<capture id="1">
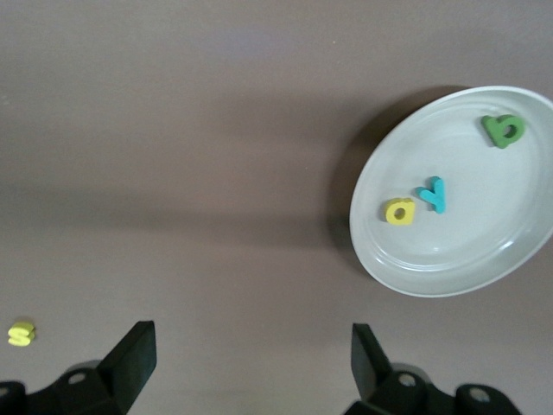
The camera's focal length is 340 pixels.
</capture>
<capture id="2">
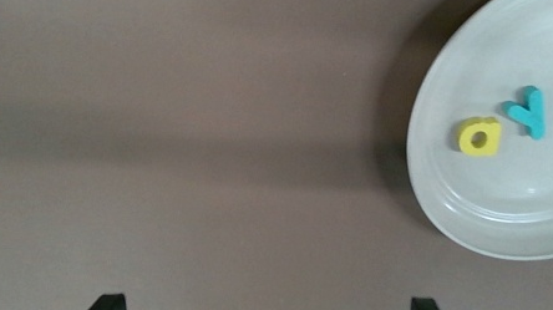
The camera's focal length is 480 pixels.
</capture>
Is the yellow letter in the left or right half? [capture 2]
right
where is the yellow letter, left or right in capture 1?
right
